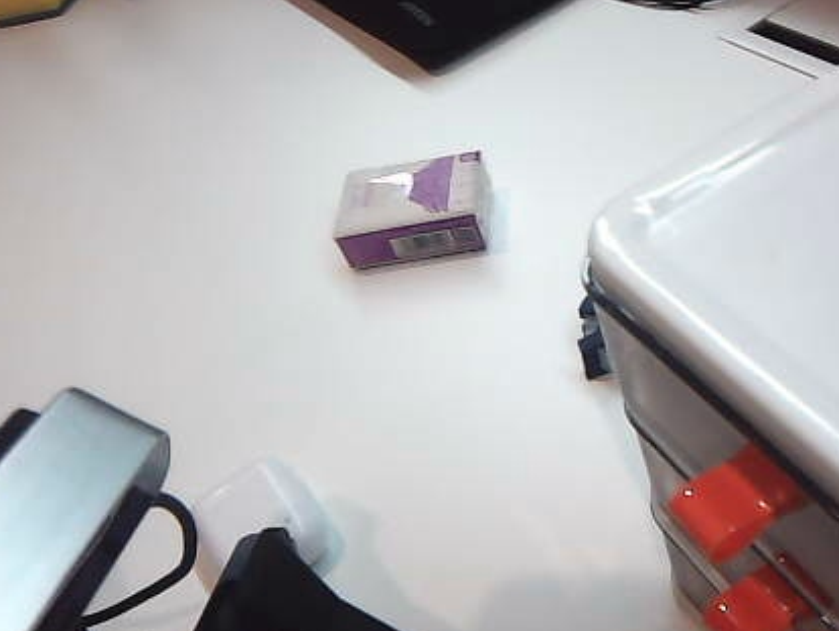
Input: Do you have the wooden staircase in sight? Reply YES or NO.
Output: NO
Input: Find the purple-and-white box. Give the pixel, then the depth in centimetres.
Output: (414, 216), 46.3 centimetres
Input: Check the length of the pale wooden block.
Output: not visible
